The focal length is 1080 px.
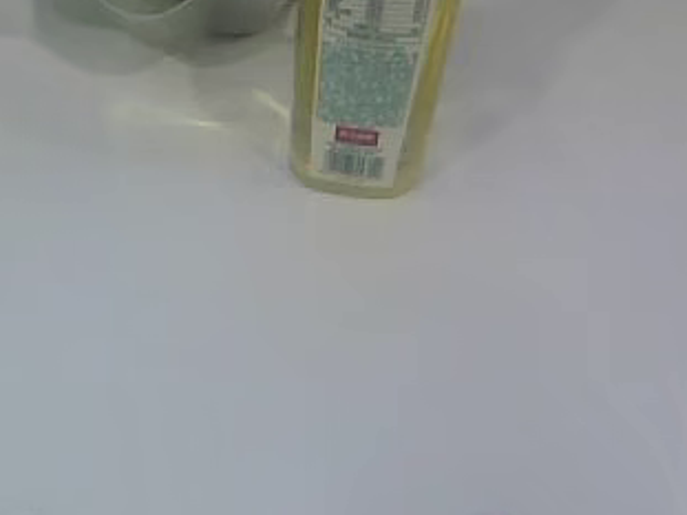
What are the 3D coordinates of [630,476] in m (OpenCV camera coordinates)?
(0.102, 0.078, 0.399)

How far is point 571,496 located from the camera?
39.1cm

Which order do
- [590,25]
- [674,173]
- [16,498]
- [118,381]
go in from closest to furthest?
[16,498], [118,381], [674,173], [590,25]

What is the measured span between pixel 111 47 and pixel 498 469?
280 millimetres

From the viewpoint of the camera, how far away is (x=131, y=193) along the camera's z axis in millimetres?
469

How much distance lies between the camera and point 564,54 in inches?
21.79

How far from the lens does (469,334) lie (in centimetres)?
43.5

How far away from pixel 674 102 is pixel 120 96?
26.0 centimetres

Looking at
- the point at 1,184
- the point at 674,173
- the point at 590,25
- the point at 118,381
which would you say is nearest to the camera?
the point at 118,381

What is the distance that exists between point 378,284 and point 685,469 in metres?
0.134

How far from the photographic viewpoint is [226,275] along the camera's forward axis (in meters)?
0.444

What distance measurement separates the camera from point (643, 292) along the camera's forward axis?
457 mm

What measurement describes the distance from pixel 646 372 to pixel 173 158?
0.716 feet

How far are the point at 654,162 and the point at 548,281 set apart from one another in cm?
9.2

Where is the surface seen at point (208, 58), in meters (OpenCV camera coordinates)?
(-0.066, -0.097, 0.529)

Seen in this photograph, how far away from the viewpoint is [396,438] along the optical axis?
0.399 meters

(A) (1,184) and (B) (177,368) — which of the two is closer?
(B) (177,368)

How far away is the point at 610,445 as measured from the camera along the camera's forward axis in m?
0.406

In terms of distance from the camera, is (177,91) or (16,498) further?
(177,91)

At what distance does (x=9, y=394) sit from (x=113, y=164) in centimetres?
12.6

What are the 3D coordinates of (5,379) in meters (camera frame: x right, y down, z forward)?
(-0.128, 0.046, 0.401)

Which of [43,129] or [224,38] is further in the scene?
[224,38]

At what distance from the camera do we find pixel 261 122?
505 millimetres
